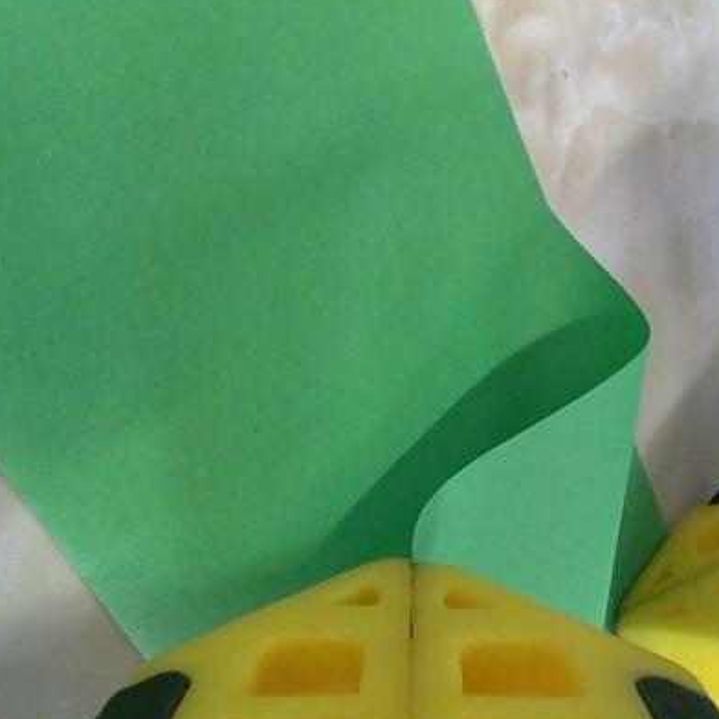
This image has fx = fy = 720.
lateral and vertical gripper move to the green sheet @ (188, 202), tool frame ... 28 mm left, then 48 mm up
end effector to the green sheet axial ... 18 mm
